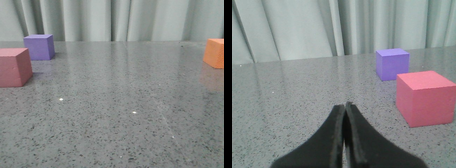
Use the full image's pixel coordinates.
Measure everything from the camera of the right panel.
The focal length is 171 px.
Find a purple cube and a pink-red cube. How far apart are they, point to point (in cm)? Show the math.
Purple cube: pixel (392, 64), depth ≈ 38.2 cm
Pink-red cube: pixel (425, 98), depth ≈ 22.5 cm
Difference in the image plane ≈ 5.7 cm
Depth difference = 38.2 - 22.5 = 15.7 cm
Distance = √(difference in the image plane² + depth difference²) = √(5.7² + 15.7²) = 16.7 cm
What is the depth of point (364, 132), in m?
0.080
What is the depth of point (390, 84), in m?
0.379
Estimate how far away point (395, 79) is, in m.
0.397
